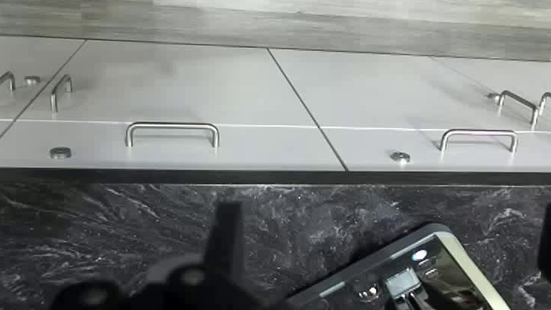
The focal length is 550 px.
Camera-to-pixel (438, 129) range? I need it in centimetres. 81.2
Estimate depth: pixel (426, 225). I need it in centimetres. 61.6
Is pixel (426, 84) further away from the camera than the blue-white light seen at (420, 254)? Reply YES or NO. YES
